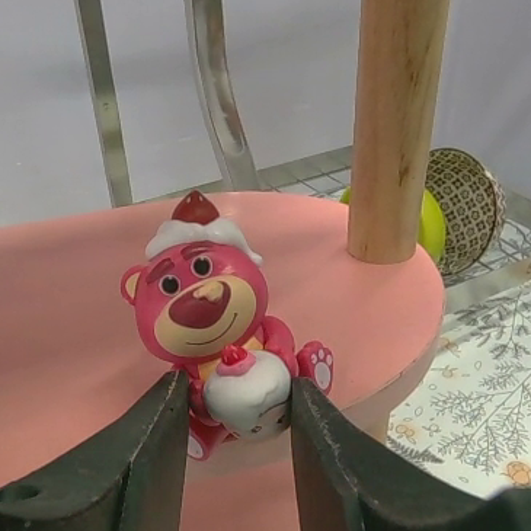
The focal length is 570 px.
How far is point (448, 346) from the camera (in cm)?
49.9
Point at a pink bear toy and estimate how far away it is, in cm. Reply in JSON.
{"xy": [205, 307], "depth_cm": 14.1}
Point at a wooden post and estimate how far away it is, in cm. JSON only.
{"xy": [399, 111], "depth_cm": 20.6}
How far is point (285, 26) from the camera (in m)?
0.683
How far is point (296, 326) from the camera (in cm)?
20.8
